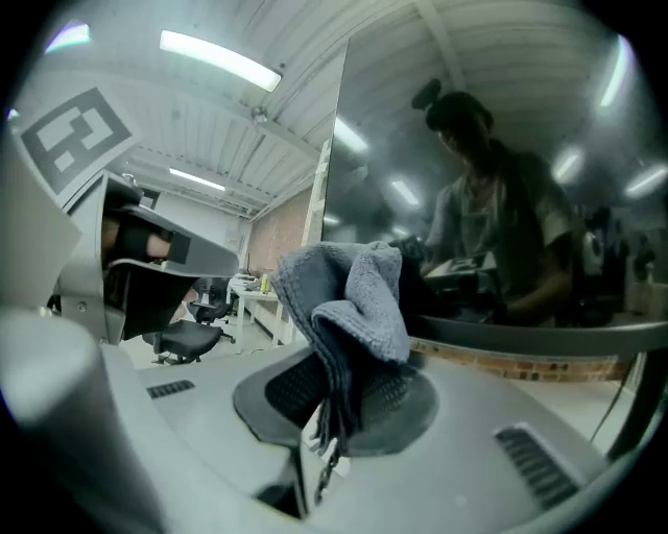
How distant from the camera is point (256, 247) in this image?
12.653ft

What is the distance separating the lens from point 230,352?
1.559 meters

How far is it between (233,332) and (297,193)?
98.97 inches

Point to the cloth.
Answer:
(349,301)

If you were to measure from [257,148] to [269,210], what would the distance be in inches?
69.22

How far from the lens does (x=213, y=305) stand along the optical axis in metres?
1.572

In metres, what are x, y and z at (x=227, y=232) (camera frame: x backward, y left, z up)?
(-4.173, 3.379, 0.961)

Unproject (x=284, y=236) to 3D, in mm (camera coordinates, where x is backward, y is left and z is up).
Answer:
(-2683, 955, 486)

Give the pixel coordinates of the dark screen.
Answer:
(500,187)

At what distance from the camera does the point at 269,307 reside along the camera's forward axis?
98.40 inches

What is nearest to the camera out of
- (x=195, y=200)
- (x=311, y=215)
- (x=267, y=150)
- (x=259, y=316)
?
(x=311, y=215)

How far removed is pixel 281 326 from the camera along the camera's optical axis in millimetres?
2042

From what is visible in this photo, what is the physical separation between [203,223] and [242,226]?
1.203 metres

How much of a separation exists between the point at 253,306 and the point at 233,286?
1.231m

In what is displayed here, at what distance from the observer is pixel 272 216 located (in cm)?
340.7

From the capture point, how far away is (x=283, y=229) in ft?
9.111

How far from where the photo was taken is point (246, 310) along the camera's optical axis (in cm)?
329.2

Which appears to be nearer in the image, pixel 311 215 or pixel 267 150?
pixel 311 215
